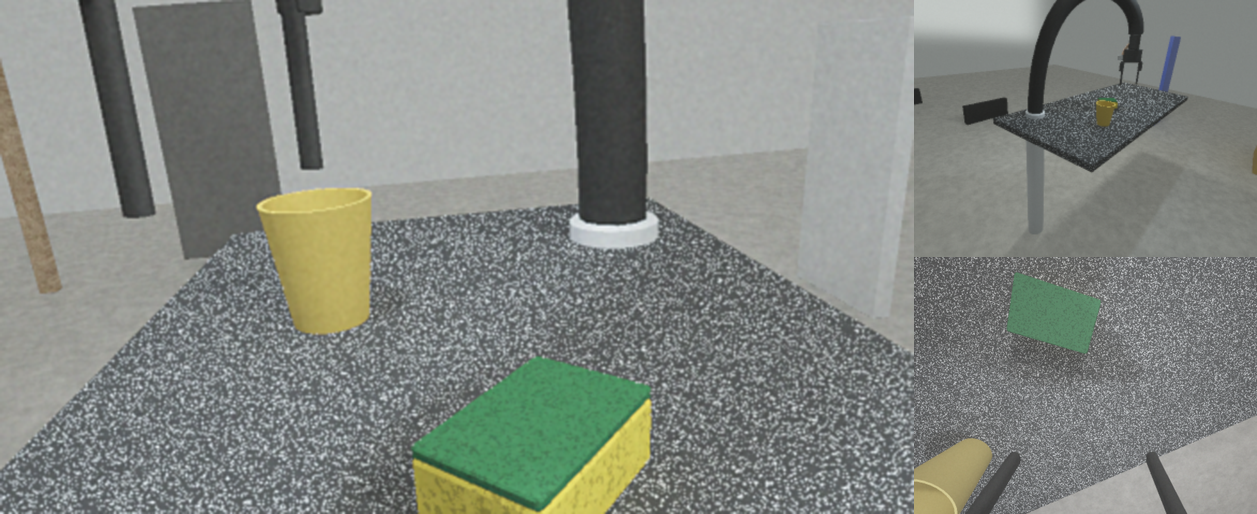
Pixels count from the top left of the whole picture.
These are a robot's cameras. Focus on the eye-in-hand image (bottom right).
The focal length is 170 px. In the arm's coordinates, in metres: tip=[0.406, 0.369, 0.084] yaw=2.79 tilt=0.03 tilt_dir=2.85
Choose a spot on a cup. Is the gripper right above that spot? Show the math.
Cup: at (942, 475)
Going straight down, the gripper lands at: (1087, 393)
Offset right in the picture ≈ -0.174 m
Offset up in the picture ≈ -0.074 m
Picture right, in the arm's axes = (cos(yaw), sin(yaw)) = (cos(2.79), sin(2.79)) = (-0.939, 0.344)
Picture up, in the arm's axes = (-sin(yaw), cos(yaw)) = (-0.344, -0.939)
Move = offset right * picture right + offset up * picture up = -0.174 * (-0.939, 0.344) + (-0.074) * (-0.344, -0.939) = (0.189, 0.010) m
Target = tip + move = (0.406, 0.369) + (0.189, 0.010) = (0.595, 0.379) m
Length of the move = sqrt(0.189^2 + 0.010^2) = 0.189 m
Lined up (within 0.02 m)? 0.189 >= 0.02, so no
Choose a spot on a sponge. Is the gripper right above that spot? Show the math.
Sponge: at (1052, 313)
Going straight down, the gripper lands at: (1087, 393)
Offset right in the picture ≈ -0.039 m
Offset up in the picture ≈ 0.113 m
Picture right, in the arm's axes = (cos(yaw), sin(yaw)) = (cos(2.79), sin(2.79)) = (-0.939, 0.344)
Picture up, in the arm's axes = (-sin(yaw), cos(yaw)) = (-0.344, -0.939)
Move = offset right * picture right + offset up * picture up = -0.039 * (-0.939, 0.344) + 0.113 * (-0.344, -0.939) = (-0.002, -0.120) m
Target = tip + move = (0.406, 0.369) + (-0.002, -0.120) = (0.404, 0.249) m
Length of the move = sqrt((-0.002)^2 + (-0.120)^2) = 0.120 m
Lined up (within 0.02 m)? 0.120 >= 0.02, so no
